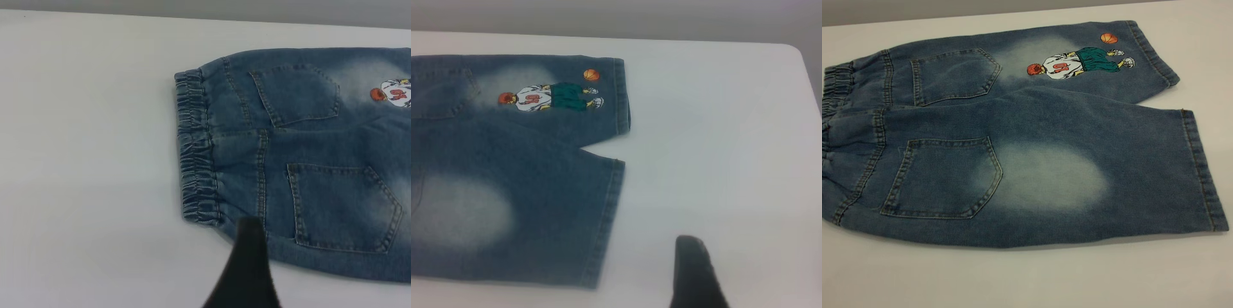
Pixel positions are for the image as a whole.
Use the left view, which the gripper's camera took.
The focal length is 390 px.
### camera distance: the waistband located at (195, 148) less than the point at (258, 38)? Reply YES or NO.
YES

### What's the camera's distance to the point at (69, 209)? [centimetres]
about 45.5 centimetres

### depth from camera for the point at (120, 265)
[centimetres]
about 42.3 centimetres

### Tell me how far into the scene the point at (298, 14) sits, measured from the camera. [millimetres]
about 787 millimetres

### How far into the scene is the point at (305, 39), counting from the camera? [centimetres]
about 71.6 centimetres

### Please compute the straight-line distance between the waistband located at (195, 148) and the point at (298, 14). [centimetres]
about 44.2 centimetres

